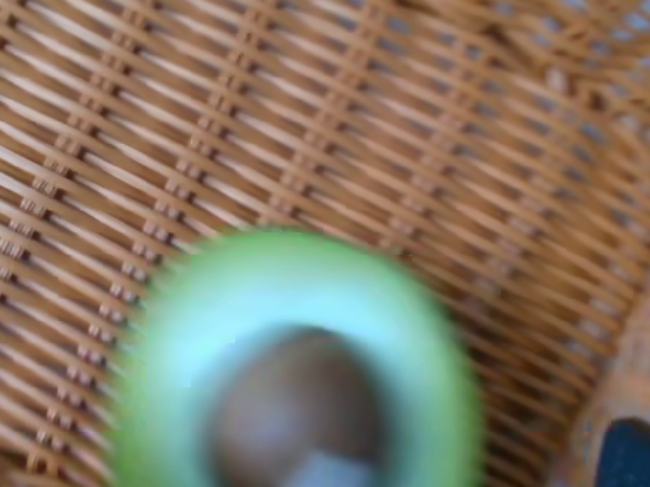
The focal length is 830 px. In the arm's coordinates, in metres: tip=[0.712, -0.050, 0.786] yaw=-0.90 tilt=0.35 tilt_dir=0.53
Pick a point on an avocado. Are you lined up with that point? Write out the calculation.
Avocado: pixel (298, 406)
Going straight down, the gripper lands at: (244, 386)
Offset right in the image ≈ 0.010 m
Offset up in the image ≈ -0.003 m
Image right, in the arm's axes = (cos(yaw), sin(yaw)) = (cos(-0.90), sin(-0.90)) = (0.622, -0.783)
Image up, in the arm's axes = (-sin(yaw), cos(yaw)) = (0.783, 0.622)
Move = offset right × image right + offset up × image up = 0.010 × (0.622, -0.783) + (-0.003) × (0.783, 0.622) = (0.004, -0.010) m
Target = tip + move = (0.712, -0.050) + (0.004, -0.010) = (0.716, -0.060) m
Length of the move = √(0.004² + (-0.010)²) = 0.011 m
Lined up (within 0.02 m)? 0.011 < 0.02, so yes
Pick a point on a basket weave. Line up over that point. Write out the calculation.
Basket weave: pixel (69, 108)
Going straight down, the gripper lands at: (244, 386)
Offset right in the image ≈ -0.039 m
Offset up in the image ≈ 0.059 m
Image right, in the arm's axes = (cos(yaw), sin(yaw)) = (cos(-0.90), sin(-0.90)) = (0.622, -0.783)
Image up, in the arm's axes = (-sin(yaw), cos(yaw)) = (0.783, 0.622)
Move = offset right × image right + offset up × image up = -0.039 × (0.622, -0.783) + 0.059 × (0.783, 0.622) = (0.022, 0.067) m
Target = tip + move = (0.712, -0.050) + (0.022, 0.067) = (0.734, 0.017) m
Length of the move = √(0.022² + 0.067²) = 0.071 m
Already lined up (within 0.02 m)? 0.071 ≥ 0.02, so no
